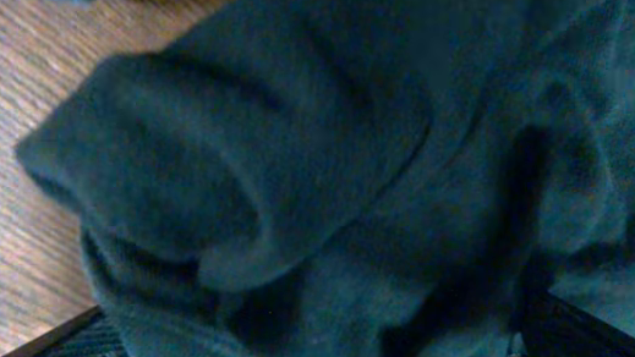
Input: Let me know the depth of the point at (266, 318).
Output: ~0.079 m
Input: distance from camera to the point at (132, 279)?
Output: ~0.073 m
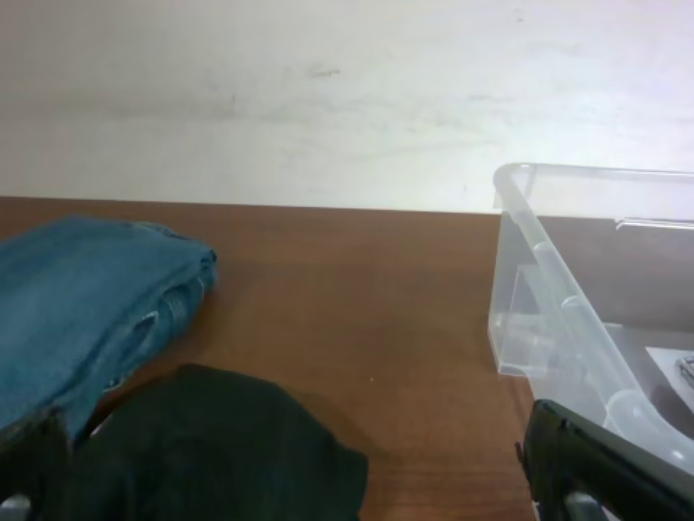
Input: Let me know the depth of the point at (71, 196).
Output: ~0.628 m
Input: distance from camera to the point at (31, 214)?
Output: ~0.581 m
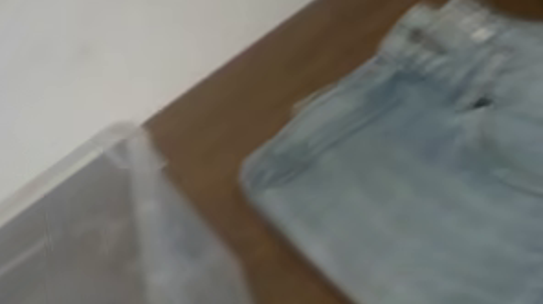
Input: Let me know the depth of the point at (496, 121).
Output: ~0.362 m
Input: distance from camera to the point at (57, 238)?
Output: ~0.416 m
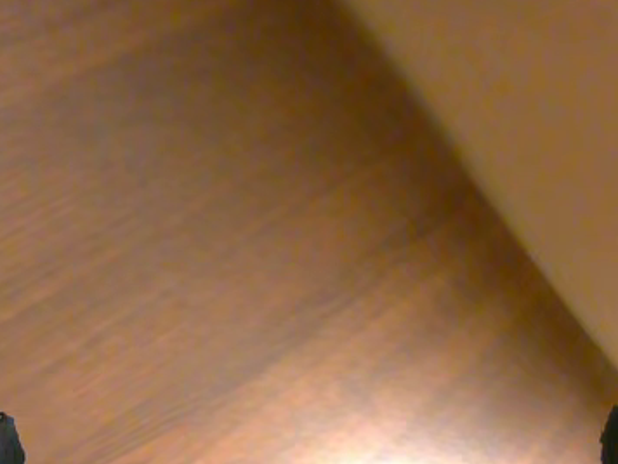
Input: Let me know the depth of the point at (155, 251).
Output: ~0.428 m
Input: distance from camera to the point at (153, 454)?
Output: ~0.383 m
